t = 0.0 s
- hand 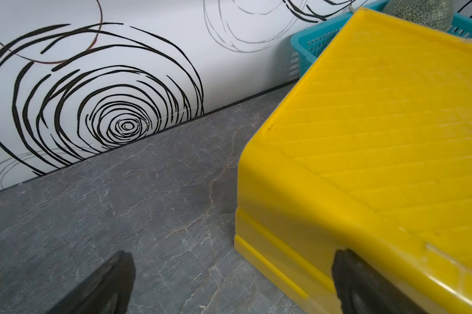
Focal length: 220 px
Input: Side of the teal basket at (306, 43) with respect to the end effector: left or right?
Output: right
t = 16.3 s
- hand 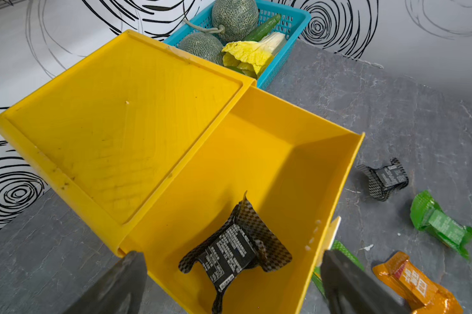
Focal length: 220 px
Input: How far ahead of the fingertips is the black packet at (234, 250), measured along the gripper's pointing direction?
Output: 6.2 cm
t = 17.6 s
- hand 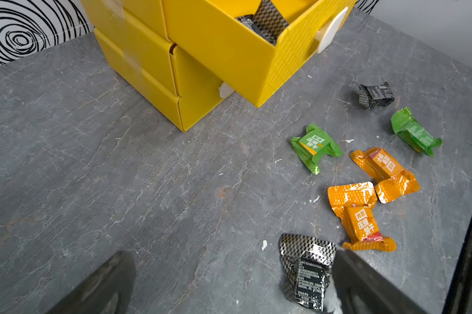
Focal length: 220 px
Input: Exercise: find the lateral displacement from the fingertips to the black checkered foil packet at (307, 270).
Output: 8.6 cm to the right
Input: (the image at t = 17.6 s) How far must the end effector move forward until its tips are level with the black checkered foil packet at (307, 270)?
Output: 9.2 cm
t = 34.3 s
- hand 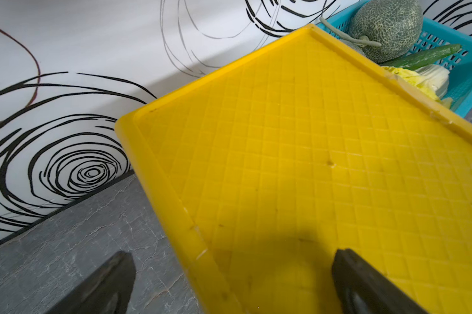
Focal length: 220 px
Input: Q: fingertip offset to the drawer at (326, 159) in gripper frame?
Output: 5.5 cm to the right, 2.0 cm up, 4.5 cm forward
